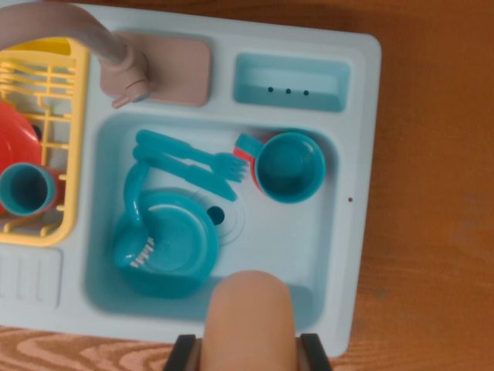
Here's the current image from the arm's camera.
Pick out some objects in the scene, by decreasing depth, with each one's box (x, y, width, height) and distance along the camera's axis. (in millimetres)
1. teal toy knife: [133, 145, 103, 56], 444 mm
2. teal toy fork: [136, 130, 111, 52], 441 mm
3. red toy plate: [0, 102, 42, 73], 430 mm
4. teal toy cup: [235, 132, 91, 71], 422 mm
5. light blue toy sink: [0, 6, 381, 350], 420 mm
6. yellow dish rack: [0, 38, 90, 209], 418 mm
7. teal toy ladle: [113, 162, 37, 105], 417 mm
8. teal toy cup: [0, 163, 65, 53], 404 mm
9. brown toy faucet: [0, 2, 211, 106], 332 mm
10. brown toy faucet: [164, 271, 167, 100], 136 mm

